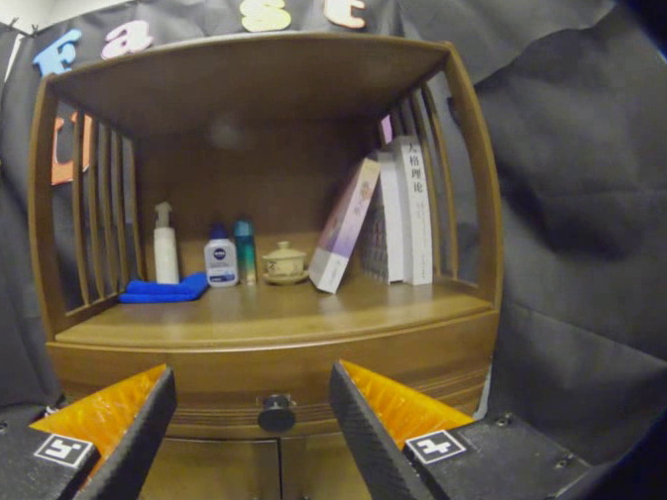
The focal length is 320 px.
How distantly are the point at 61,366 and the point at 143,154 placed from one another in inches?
20.18

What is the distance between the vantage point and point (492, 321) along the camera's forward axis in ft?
1.129

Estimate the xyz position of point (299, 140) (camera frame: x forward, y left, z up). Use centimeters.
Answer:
(62.9, 6.1, 26.3)

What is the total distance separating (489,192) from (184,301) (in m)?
0.474

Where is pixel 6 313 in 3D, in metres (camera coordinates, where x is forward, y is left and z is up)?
(0.585, 1.014, -0.257)

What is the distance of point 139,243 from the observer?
0.557 m

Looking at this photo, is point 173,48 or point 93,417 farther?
point 173,48

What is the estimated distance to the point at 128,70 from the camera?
266mm

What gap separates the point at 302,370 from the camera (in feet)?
0.972

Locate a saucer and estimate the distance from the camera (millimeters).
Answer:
(284, 281), 567 millimeters

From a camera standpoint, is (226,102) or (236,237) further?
(236,237)

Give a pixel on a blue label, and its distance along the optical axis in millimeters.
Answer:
[220,261], 574 millimeters

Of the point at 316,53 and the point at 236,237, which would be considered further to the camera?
the point at 236,237

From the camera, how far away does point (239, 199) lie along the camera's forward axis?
2.014ft

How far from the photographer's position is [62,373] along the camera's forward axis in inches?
9.48

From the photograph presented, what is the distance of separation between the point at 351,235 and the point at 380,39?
1.069ft

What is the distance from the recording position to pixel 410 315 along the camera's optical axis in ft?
1.181

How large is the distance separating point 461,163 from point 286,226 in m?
0.681

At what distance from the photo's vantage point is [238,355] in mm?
283
